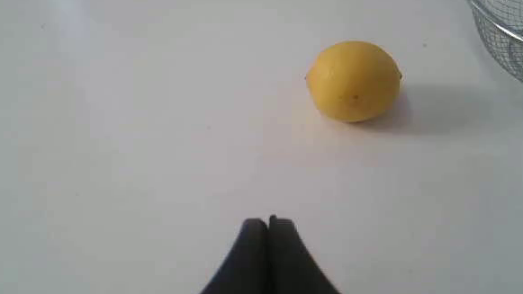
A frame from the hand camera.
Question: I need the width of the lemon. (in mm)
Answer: About 60 millimeters across.

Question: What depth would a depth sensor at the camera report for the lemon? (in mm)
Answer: About 281 millimeters from the camera.

